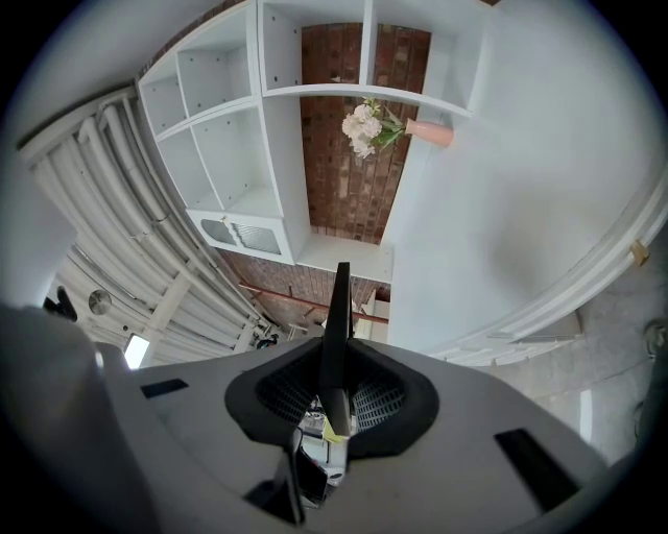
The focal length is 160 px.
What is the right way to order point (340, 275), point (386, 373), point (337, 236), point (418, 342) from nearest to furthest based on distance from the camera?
point (386, 373)
point (340, 275)
point (418, 342)
point (337, 236)

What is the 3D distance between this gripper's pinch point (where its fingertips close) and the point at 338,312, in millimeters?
22

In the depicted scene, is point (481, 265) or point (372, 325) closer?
point (481, 265)

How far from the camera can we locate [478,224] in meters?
0.23

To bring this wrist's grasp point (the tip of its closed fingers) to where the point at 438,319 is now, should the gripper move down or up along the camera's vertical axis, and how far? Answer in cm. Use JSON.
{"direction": "down", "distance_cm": 7.8}

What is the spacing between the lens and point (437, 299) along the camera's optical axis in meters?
0.34

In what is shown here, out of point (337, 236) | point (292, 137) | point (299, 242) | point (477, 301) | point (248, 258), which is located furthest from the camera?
point (248, 258)

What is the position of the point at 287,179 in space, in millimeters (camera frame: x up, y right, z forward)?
(314, -182, 550)

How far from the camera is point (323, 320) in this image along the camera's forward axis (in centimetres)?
258.3

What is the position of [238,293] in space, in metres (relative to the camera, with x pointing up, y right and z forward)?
(-0.463, -1.437, 2.114)

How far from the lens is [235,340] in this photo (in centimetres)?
273.5

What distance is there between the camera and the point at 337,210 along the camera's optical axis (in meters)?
0.88

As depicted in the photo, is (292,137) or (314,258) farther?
(314,258)

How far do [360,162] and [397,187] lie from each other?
0.689 ft

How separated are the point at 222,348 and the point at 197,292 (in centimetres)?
133.7

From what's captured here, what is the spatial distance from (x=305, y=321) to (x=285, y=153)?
2920 millimetres

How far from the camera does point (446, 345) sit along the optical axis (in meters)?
0.27

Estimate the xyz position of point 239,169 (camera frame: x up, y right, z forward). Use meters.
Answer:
(0.455, -0.469, 0.640)

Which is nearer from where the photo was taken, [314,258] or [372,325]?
[314,258]

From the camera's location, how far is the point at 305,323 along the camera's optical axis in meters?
3.06

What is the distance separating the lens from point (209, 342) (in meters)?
2.04

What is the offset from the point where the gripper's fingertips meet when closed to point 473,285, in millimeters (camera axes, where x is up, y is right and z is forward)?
(12, 251, 121)

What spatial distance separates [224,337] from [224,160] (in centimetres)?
304.8

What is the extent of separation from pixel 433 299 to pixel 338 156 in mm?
686

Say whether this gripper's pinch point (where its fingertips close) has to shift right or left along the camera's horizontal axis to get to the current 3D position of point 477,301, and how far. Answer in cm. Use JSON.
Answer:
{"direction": "right", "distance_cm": 24.4}

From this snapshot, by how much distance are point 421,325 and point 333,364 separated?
39.9 centimetres

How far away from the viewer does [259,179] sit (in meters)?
0.74
